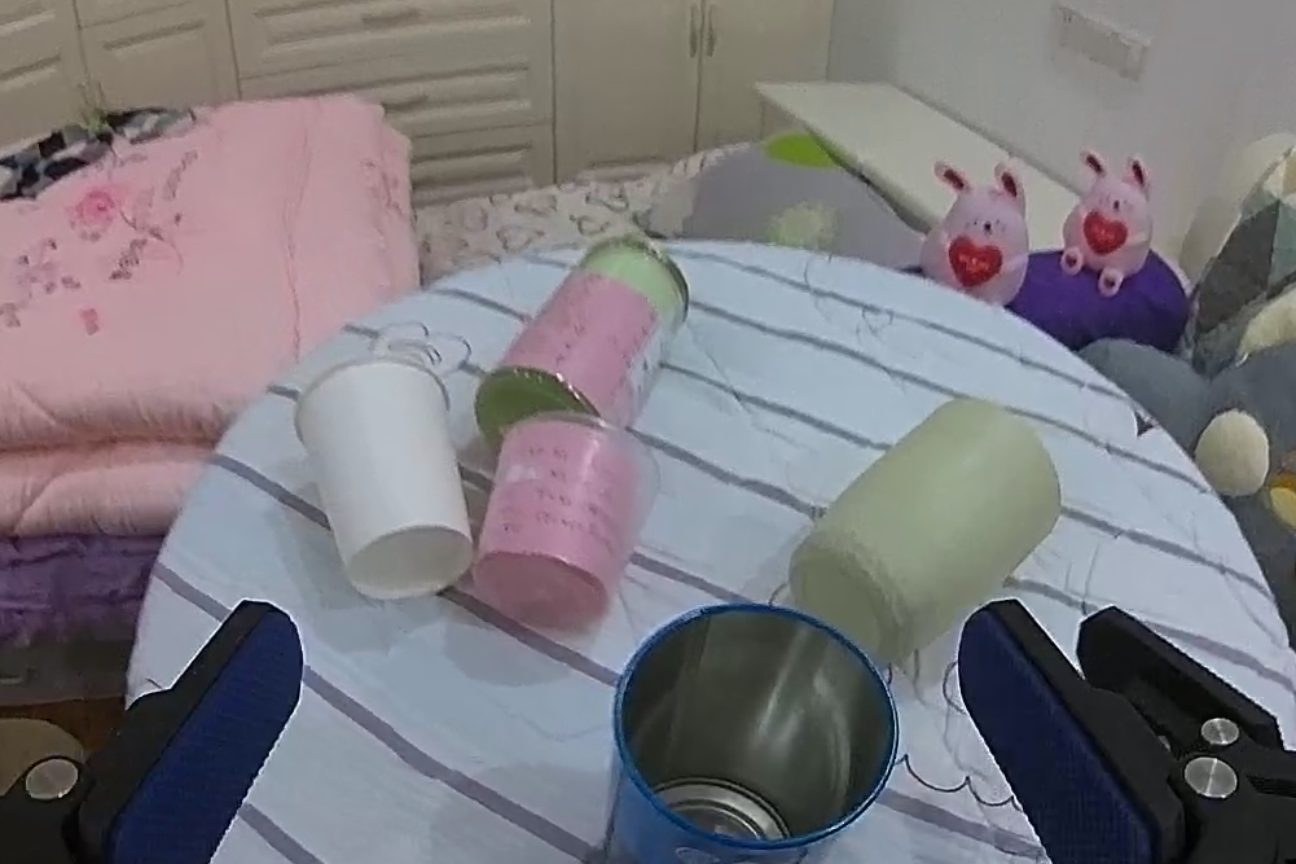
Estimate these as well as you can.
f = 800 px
A gripper closing on the pink plastic cup located at (574,487) needs an opening of about 60 mm.
Tip to tip, the pink plastic cup located at (574,487) measures about 85 mm.
Side to side, the width of the white paper cup located at (372,422) is about 57 mm.
Between the pink blanket located at (42,364) and the white paper cup located at (372,422), the nearer to the camera turns out to be the white paper cup.
The real-world length of the white paper cup located at (372,422) comes to approximately 101 mm.
